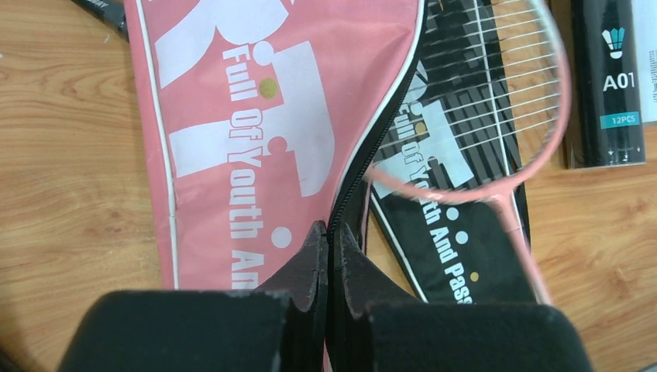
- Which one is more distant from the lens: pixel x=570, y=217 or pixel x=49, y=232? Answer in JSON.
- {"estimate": "pixel x=570, y=217"}
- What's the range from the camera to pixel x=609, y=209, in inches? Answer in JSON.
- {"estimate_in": 16.3}
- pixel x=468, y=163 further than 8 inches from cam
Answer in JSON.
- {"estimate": true}
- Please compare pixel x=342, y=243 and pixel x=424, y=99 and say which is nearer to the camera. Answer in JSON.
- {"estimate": "pixel x=342, y=243"}
